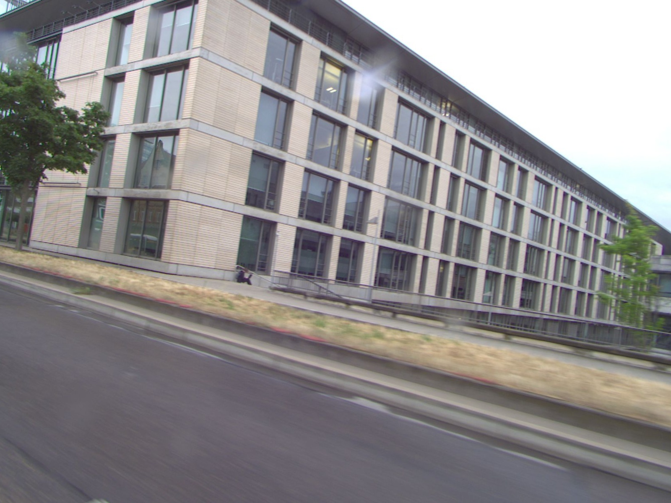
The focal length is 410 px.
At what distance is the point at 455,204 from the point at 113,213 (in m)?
27.1

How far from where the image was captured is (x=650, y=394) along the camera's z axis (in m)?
6.36

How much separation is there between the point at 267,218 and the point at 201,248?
4382 millimetres

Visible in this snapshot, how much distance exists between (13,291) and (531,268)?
47837mm

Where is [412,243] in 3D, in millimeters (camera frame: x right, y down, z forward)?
(6348, -624, 34562)

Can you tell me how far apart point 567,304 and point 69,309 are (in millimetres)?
58155

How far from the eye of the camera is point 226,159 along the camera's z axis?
74.6ft

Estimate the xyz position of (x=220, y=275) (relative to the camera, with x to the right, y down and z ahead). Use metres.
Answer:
(-6.38, 1.28, 22.72)

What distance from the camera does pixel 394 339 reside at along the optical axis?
28.8ft

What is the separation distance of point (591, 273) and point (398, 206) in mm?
40845

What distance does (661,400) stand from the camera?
20.3 ft

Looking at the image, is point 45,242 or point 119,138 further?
point 45,242

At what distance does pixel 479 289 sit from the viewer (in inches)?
1565

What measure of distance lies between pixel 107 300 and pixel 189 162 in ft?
47.5

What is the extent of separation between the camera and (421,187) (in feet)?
112

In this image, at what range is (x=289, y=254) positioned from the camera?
84.0 ft

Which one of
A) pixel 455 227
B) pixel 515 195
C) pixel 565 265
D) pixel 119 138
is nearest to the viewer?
pixel 119 138

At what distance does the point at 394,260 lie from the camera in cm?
3250

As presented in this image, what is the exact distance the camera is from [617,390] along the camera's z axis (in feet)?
20.7

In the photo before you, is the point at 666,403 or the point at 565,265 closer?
the point at 666,403

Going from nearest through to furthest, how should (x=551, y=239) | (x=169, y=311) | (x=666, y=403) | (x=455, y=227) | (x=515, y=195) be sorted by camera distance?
(x=666, y=403)
(x=169, y=311)
(x=455, y=227)
(x=515, y=195)
(x=551, y=239)

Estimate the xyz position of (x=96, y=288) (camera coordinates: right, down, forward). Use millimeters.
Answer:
(-5068, 753, 8569)

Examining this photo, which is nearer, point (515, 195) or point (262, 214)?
point (262, 214)
